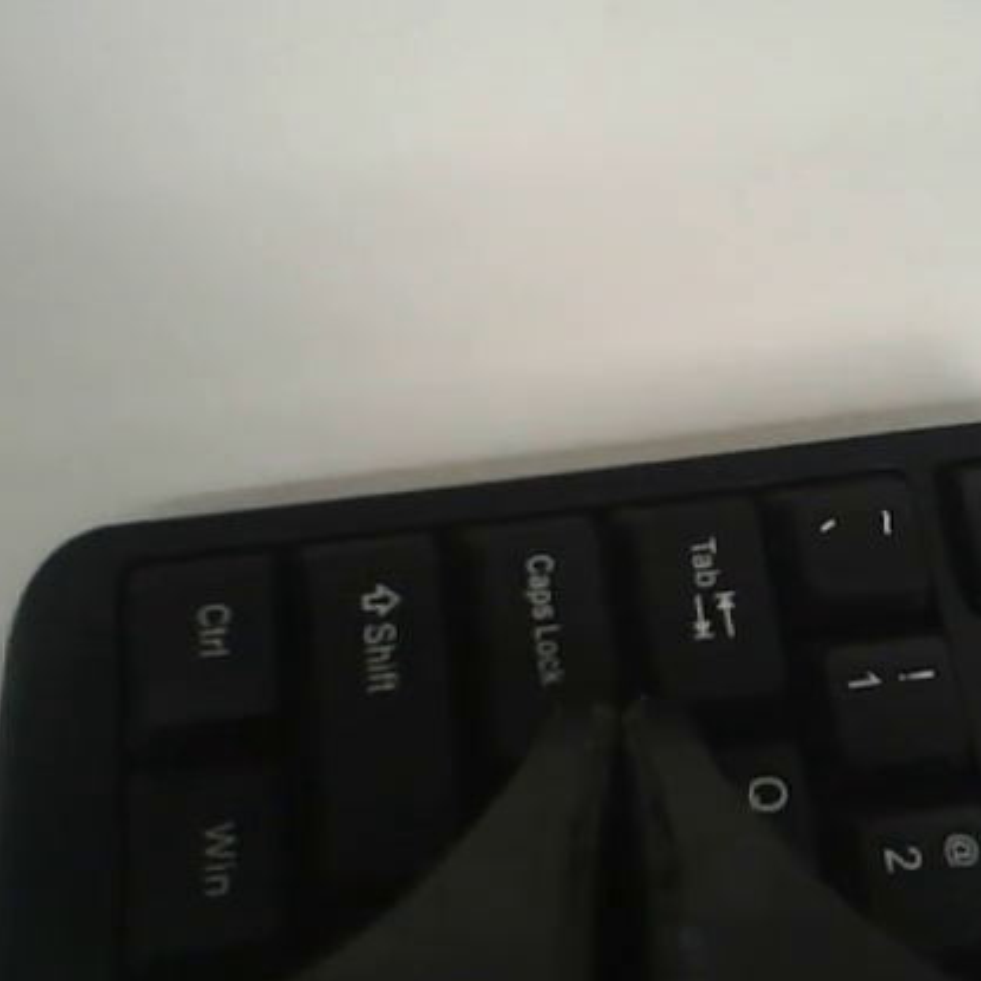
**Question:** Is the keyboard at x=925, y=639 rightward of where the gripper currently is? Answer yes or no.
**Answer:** Yes.

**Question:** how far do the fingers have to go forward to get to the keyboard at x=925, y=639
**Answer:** 1.9 cm.

